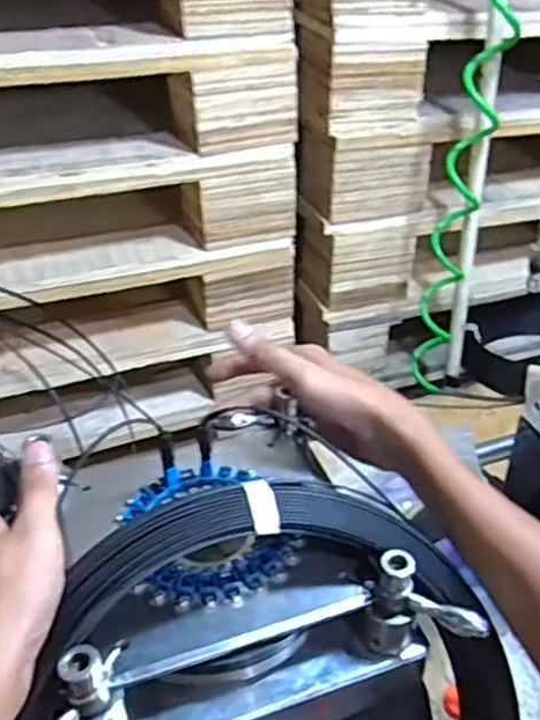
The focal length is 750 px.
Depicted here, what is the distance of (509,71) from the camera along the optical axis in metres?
1.185

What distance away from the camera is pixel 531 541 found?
1.354 ft

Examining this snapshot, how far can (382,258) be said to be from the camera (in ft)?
3.370

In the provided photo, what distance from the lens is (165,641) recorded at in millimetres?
409

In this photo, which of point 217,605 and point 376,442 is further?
point 376,442

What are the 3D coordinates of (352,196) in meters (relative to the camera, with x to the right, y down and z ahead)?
(0.106, -0.205, 0.956)

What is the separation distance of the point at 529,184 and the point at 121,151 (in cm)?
63.8

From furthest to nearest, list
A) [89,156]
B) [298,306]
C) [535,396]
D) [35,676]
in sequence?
[298,306]
[89,156]
[535,396]
[35,676]

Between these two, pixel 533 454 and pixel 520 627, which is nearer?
pixel 520 627

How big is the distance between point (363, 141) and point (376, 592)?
25.19 inches

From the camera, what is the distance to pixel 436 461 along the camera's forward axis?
0.455 meters

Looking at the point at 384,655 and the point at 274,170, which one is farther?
the point at 274,170

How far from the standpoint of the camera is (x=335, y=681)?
429 millimetres

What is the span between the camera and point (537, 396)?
0.673m

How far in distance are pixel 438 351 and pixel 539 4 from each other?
0.512 meters

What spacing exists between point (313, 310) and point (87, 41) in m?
0.444

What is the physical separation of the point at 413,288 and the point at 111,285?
43.1cm

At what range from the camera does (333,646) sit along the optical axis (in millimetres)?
440

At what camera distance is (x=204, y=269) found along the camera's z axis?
0.959m

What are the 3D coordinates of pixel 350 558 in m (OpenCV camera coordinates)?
(0.050, 0.122, 0.452)

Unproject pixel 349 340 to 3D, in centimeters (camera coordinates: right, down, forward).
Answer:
(11.6, -2.6, 106.9)

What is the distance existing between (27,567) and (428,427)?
0.804 ft

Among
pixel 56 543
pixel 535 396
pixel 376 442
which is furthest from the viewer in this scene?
pixel 535 396
